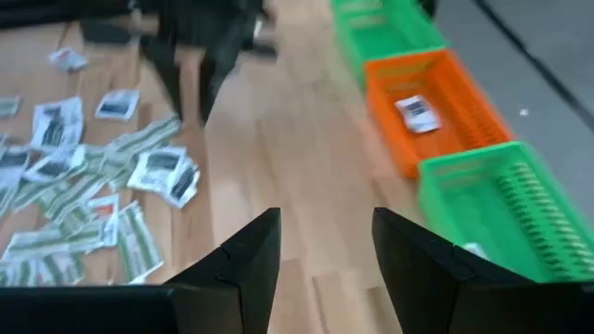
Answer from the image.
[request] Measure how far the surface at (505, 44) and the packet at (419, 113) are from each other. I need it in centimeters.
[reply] 187.2 cm
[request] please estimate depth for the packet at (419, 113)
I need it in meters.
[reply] 0.382 m
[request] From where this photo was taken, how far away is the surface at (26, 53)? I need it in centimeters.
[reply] 45.9 cm
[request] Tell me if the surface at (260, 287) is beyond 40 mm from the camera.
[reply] yes
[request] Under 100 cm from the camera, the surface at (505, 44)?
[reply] no
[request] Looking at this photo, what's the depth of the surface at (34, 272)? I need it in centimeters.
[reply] 28.8 cm
